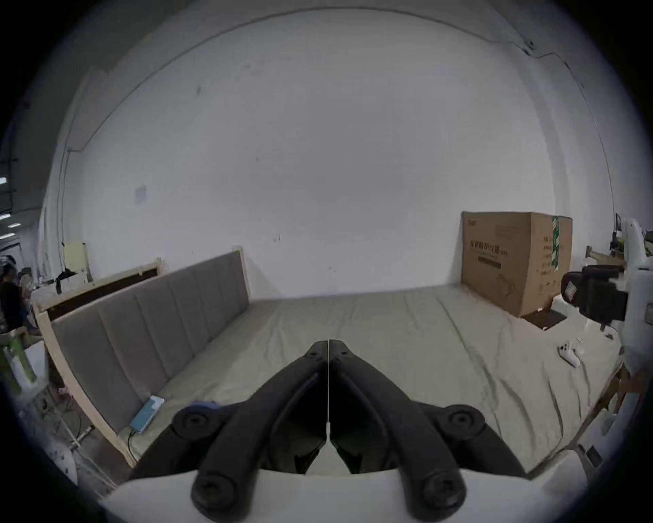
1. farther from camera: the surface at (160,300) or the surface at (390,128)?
surface at (390,128)
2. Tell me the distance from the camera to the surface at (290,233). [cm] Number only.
117.5
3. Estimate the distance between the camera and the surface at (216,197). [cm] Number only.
115.1
